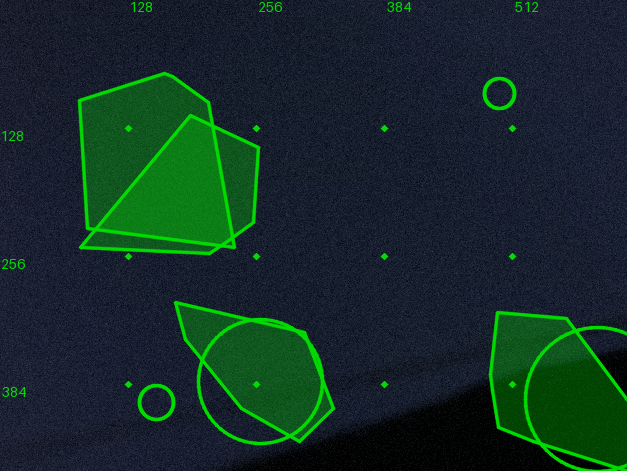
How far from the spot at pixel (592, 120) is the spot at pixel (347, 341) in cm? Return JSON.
{"result_cm": 34.3}

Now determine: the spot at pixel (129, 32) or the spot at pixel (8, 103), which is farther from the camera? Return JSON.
{"result": "spot at pixel (129, 32)"}

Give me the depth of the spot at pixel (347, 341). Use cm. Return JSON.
{"result_cm": 40.3}

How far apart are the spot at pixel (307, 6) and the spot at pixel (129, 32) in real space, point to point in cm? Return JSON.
{"result_cm": 16.0}

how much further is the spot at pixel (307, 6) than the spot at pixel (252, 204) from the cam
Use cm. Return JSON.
{"result_cm": 22.2}

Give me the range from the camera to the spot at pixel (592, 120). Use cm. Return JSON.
{"result_cm": 66.7}

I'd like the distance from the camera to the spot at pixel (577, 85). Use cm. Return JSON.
{"result_cm": 71.1}

